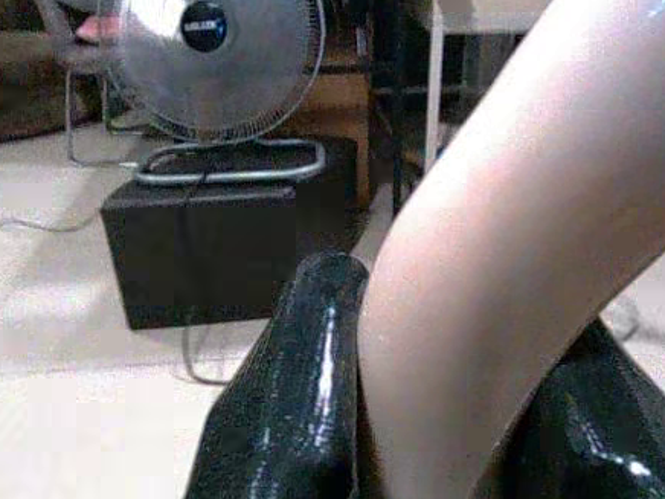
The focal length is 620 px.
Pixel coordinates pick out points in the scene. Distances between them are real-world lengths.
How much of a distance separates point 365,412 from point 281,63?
3.693ft

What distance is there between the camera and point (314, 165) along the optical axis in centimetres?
122.6

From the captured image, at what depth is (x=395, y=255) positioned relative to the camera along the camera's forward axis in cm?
6.6

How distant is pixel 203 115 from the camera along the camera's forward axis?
1166 millimetres

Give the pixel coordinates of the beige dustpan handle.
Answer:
(568, 170)

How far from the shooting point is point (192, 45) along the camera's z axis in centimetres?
111.1

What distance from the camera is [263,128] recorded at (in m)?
1.181

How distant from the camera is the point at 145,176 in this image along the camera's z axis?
1209mm

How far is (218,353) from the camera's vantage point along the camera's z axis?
3.974 ft

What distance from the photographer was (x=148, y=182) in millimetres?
1200

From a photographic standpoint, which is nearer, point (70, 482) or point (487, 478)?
point (487, 478)

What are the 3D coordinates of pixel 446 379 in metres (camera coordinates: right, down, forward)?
(0.011, 0.013, 0.061)

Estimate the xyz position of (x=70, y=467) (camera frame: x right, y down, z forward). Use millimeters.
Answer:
(-404, 337, 995)

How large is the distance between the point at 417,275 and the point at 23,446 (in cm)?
113.9

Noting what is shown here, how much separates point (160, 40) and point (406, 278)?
116.9 cm
